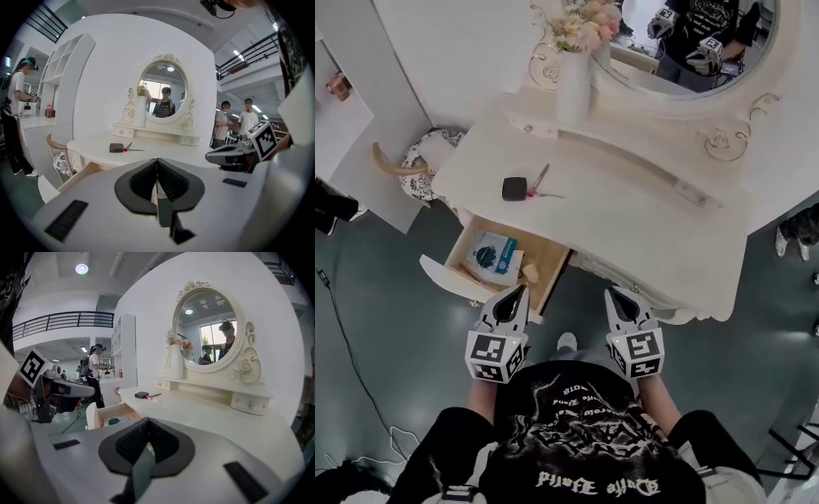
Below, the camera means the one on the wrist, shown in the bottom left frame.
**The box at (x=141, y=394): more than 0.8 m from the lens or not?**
No

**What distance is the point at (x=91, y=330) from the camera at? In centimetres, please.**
About 231.8 cm from the camera.

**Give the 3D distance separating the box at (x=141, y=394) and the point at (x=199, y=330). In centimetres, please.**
Close to 57.9 cm.

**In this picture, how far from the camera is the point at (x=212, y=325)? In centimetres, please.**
It's 40.2 cm away.

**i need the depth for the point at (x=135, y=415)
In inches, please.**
Its depth is about 18.8 in.

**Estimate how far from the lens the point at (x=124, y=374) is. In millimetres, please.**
I'd estimate 1181 mm.

